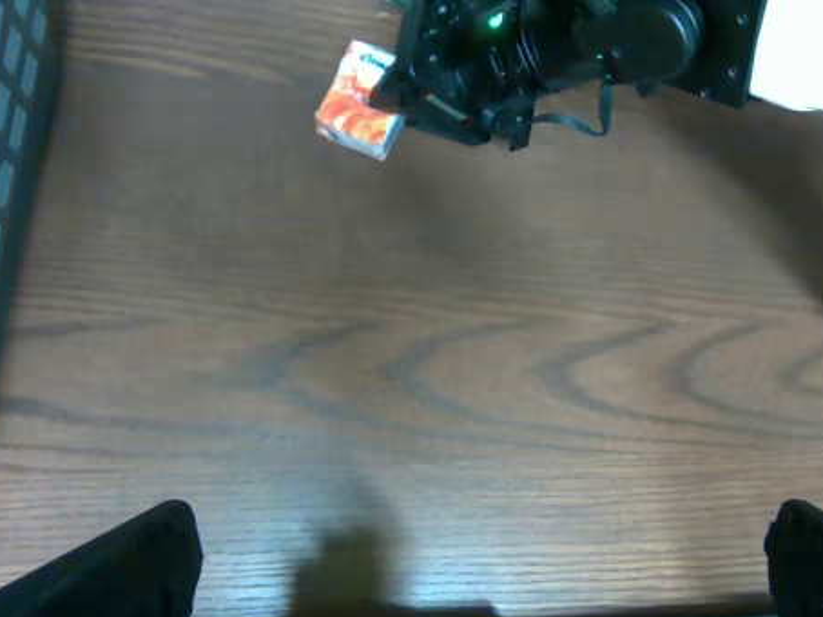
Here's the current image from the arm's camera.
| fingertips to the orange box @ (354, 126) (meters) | left by 0.089, up by 0.016 and forward by 0.373 |
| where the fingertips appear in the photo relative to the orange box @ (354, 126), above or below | below |
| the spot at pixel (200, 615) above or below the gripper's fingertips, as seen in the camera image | below |
